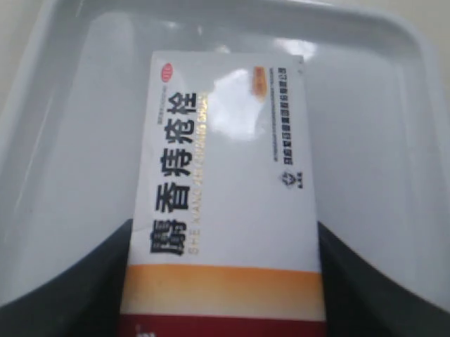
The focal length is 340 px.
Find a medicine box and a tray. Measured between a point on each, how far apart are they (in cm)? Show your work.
Medicine box: at (225, 182), depth ≈ 9.9 cm
Tray: at (394, 140), depth ≈ 16.6 cm
Gap across the image ≈ 8.2 cm
Depth gap = 16.6 - 9.9 = 6.7 cm
Distance = √(gap across the image² + depth gap²) = √(8.2² + 6.7²) = 10.6 cm
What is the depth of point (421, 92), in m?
0.175
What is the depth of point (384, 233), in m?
0.148
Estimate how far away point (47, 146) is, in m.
0.144
